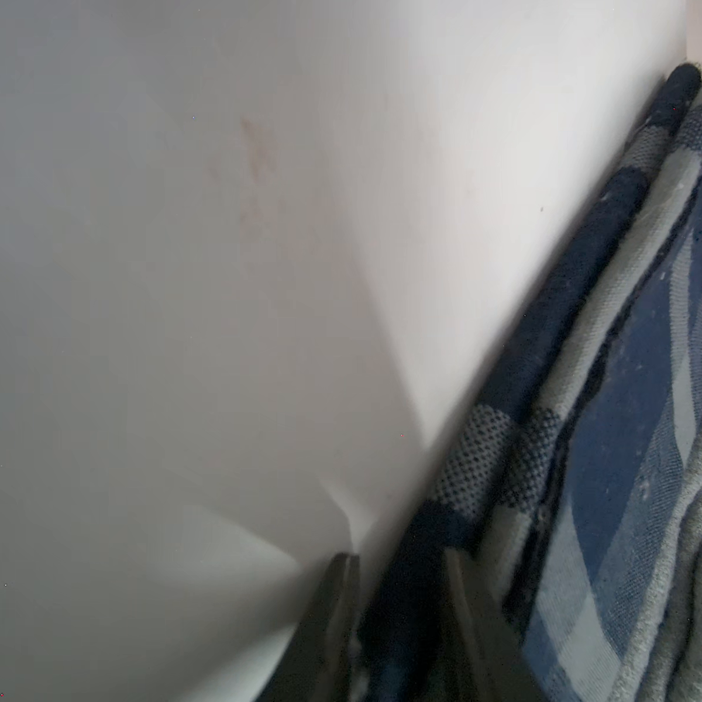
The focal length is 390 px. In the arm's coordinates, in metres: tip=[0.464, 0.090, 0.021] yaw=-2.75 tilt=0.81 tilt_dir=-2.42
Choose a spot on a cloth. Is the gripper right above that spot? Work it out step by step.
Cloth: at (398, 632)
Going straight down, the gripper lands at: (373, 542)
Error right in the picture ≈ -0.006 m, ignoring height (the point only appears right of the landing spot because of the viewpoint)
Error up in the picture ≈ -0.011 m
Picture right, in the arm's axes = (cos(yaw), sin(yaw)) = (cos(-2.75), sin(-2.75)) = (-0.924, -0.382)
Picture up, in the arm's axes = (-sin(yaw), cos(yaw)) = (0.382, -0.924)
Move = error right * picture right + error up * picture up = -0.006 * (-0.924, -0.382) + (-0.011) * (0.382, -0.924) = (0.001, 0.012) m
Goal = tip + move = (0.464, 0.090) + (0.001, 0.012) = (0.465, 0.102) m
Length of the move = sqrt(0.001^2 + 0.012^2) = 0.012 m
Lined up (within 0.02 m)? 0.012 < 0.02, so yes
